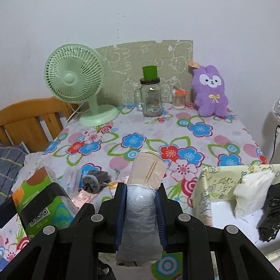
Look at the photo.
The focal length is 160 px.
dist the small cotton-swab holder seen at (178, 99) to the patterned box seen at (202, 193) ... 0.48 meters
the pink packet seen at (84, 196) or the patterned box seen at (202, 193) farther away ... The pink packet
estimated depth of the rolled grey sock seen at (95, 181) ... 0.31 meters
